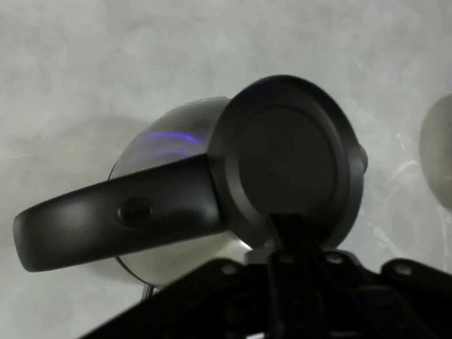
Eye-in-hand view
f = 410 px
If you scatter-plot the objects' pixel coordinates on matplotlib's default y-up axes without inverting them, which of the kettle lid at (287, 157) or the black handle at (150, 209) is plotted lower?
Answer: the kettle lid
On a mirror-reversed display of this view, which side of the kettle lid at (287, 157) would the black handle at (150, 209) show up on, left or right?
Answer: right
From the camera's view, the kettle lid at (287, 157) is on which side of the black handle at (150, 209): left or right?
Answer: right
